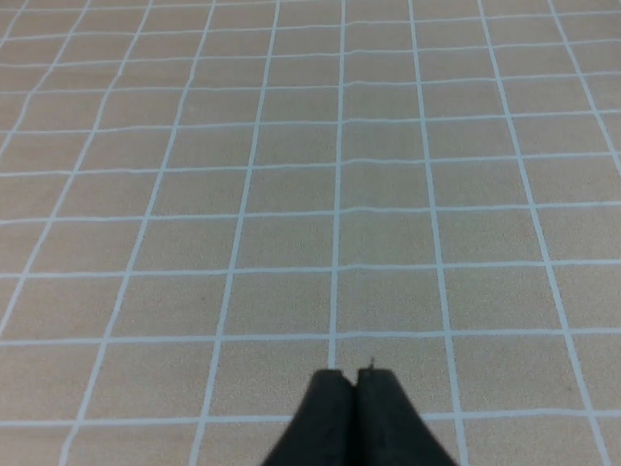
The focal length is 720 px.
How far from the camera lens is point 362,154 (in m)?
0.388

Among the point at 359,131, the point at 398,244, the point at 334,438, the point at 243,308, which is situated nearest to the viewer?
the point at 334,438

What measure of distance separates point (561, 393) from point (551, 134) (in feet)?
0.553

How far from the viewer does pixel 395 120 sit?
409 mm

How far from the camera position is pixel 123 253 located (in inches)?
13.59

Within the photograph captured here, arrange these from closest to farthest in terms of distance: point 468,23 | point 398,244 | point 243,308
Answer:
point 243,308
point 398,244
point 468,23

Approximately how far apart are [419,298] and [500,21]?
0.842 ft

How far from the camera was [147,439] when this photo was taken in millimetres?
269

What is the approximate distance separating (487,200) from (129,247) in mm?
174

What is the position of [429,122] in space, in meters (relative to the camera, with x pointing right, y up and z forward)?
(0.067, 0.062, 0.404)

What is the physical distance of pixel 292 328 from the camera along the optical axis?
0.303 meters

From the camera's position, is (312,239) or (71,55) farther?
(71,55)

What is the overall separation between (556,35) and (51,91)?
0.321 meters

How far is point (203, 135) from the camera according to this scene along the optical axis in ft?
1.351

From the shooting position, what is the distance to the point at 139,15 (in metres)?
0.528

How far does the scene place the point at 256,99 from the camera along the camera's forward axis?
0.436 metres

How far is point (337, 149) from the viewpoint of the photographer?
39.3cm

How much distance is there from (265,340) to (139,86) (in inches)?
8.86

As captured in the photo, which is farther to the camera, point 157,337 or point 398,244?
point 398,244

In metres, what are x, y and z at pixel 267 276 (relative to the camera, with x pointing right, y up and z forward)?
(-0.019, -0.020, 0.326)

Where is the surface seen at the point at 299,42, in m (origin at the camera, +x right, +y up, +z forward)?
(-0.007, 0.126, 0.483)

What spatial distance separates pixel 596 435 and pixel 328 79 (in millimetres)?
270

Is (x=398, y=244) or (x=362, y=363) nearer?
(x=362, y=363)
